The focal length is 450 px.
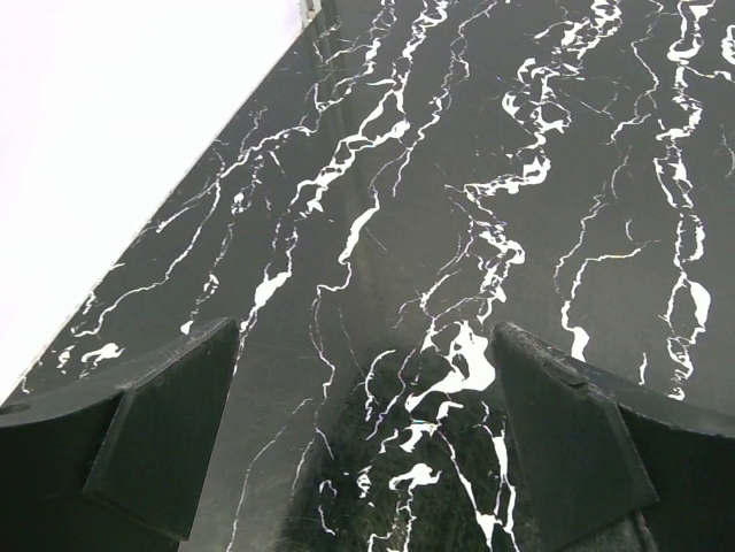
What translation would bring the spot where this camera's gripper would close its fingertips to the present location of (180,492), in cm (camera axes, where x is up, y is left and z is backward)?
(-3.2, 4.4, 4.2)

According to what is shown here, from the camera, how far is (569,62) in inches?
14.53

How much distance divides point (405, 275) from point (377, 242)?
3.2 centimetres

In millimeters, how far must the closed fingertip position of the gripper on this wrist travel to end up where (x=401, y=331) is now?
100

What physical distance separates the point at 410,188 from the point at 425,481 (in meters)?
0.187

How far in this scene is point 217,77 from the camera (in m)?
0.395

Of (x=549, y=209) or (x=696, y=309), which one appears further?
(x=549, y=209)

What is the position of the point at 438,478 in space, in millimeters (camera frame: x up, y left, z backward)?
(-91, -32, -204)

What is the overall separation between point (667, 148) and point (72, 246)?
412 mm

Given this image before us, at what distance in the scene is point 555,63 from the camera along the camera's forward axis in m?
0.370

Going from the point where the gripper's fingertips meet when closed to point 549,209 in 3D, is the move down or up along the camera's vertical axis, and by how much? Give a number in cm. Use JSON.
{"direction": "up", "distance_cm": 6.4}

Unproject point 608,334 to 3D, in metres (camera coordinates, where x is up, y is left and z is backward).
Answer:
(-0.028, -0.126, -0.234)

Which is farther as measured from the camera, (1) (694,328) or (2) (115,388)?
(1) (694,328)

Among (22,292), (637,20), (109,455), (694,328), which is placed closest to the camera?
(109,455)

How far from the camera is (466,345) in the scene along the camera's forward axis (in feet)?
0.782

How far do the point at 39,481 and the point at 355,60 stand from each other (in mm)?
411

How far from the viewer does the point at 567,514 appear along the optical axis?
95 mm

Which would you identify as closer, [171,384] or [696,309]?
[171,384]

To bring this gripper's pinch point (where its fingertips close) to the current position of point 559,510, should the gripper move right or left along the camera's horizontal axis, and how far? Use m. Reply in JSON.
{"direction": "right", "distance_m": 0.044}

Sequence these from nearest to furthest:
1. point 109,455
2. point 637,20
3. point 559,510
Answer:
point 109,455 → point 559,510 → point 637,20

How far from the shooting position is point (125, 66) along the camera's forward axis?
0.312 metres

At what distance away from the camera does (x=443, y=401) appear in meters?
0.223

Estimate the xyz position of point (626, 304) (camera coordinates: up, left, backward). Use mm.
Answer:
(-13, -140, -242)

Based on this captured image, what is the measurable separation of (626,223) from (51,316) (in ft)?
1.185

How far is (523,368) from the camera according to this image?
4.83 inches

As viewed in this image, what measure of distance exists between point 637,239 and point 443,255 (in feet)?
0.379

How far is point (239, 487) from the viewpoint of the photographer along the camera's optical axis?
210 mm
